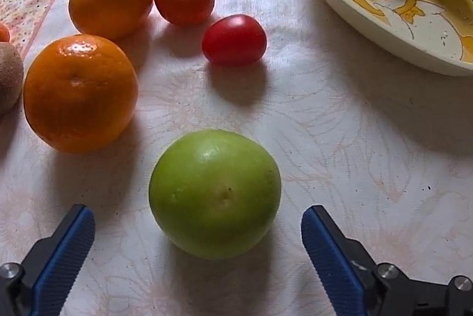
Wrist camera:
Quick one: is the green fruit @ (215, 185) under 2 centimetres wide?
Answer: no
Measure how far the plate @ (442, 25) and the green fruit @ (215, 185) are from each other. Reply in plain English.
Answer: Close to 20.8 centimetres.
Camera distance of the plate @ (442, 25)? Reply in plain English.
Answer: I'd say 15.4 centimetres.
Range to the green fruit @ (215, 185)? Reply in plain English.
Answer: The depth is 9.5 centimetres.
